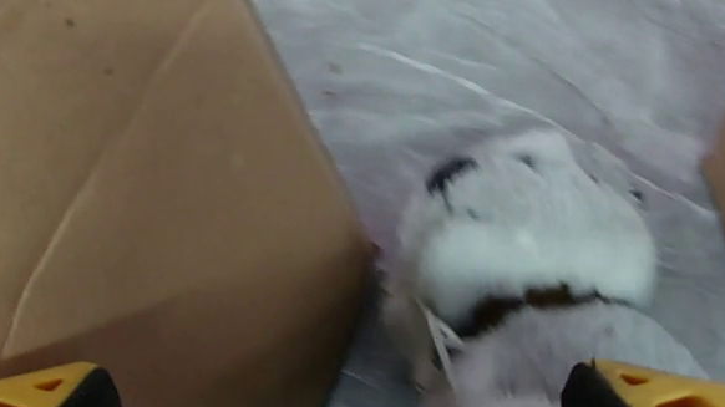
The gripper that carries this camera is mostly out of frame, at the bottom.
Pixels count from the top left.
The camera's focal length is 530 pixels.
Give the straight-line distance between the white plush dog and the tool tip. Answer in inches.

3.8 in.

